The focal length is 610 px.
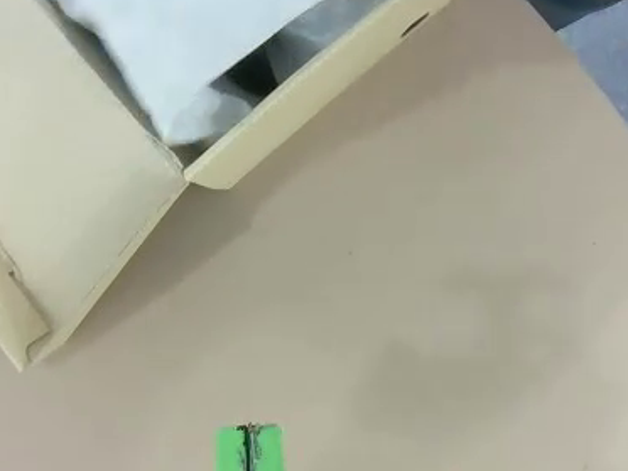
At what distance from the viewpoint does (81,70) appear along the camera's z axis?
0.316m

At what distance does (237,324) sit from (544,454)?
9.96 inches

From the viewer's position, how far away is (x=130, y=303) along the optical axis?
0.440m

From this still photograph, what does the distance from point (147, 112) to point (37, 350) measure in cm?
21.7

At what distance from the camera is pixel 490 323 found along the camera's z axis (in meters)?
0.425

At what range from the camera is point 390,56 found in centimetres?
42.4

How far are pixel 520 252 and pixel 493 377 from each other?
0.092 m

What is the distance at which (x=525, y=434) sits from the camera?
16.71 inches

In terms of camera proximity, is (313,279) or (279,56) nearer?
(279,56)

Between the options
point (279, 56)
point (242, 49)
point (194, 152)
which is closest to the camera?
point (242, 49)

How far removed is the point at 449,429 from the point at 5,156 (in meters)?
0.376

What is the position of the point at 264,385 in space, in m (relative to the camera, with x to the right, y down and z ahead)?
(-0.035, 0.109, 0.435)

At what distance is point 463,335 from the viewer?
0.426m

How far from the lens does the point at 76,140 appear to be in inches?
13.48

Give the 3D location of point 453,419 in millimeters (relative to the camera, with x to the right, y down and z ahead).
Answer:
(103, 133, 428)

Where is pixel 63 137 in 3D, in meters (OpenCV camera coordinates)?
(-0.151, -0.061, 0.348)

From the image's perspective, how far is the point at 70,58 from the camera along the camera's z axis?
317 millimetres

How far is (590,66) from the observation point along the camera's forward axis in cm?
126.7

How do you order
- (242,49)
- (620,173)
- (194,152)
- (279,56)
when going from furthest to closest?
1. (620,173)
2. (279,56)
3. (194,152)
4. (242,49)

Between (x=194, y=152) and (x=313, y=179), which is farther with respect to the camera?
(x=313, y=179)

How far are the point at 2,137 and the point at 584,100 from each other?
0.416 metres

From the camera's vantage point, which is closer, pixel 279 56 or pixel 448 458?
pixel 279 56

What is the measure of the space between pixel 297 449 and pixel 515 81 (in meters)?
0.311
